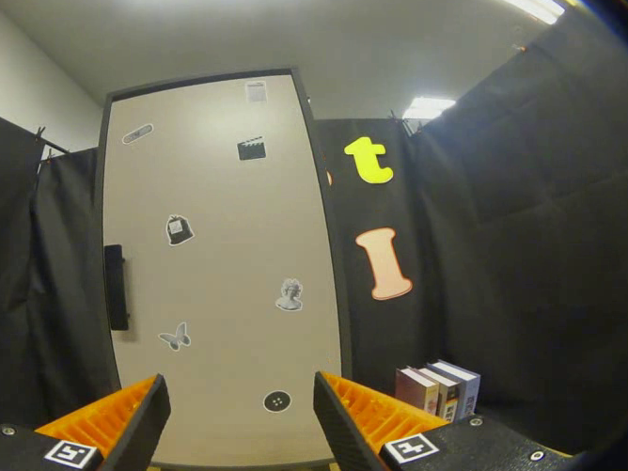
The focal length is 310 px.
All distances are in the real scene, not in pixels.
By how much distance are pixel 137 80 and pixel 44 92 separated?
0.856 metres

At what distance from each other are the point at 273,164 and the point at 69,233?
4.029ft

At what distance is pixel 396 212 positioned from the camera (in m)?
1.362

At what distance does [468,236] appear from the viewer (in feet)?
3.366

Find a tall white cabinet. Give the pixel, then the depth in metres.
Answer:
(222, 274), 0.416 metres

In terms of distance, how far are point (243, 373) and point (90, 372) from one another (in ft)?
3.302

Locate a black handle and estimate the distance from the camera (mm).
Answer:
(115, 287), 371 mm

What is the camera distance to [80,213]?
1150 millimetres

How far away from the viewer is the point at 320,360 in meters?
0.412

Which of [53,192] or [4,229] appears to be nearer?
[4,229]

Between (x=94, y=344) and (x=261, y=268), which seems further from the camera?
(x=94, y=344)

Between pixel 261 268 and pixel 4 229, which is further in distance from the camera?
pixel 4 229

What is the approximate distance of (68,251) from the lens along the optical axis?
1051 millimetres

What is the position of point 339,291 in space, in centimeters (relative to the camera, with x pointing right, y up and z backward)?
(3.9, -9.1, -43.3)

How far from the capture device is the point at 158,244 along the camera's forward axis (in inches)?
16.13

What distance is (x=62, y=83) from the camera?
61.01 inches

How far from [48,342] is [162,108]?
1.193m

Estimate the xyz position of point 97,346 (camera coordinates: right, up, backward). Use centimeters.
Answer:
(-84.6, -51.9, -93.5)

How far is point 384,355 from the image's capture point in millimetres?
1185
